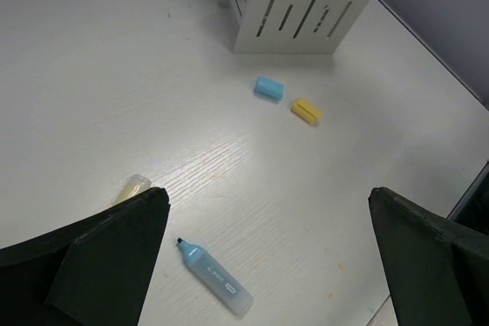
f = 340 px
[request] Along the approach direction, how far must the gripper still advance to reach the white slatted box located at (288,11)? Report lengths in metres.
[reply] ~0.381 m.
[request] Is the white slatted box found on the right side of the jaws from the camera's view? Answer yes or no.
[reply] Yes.
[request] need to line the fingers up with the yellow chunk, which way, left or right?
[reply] Right.
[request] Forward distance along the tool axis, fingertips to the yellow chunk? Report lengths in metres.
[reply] ~0.291 m.
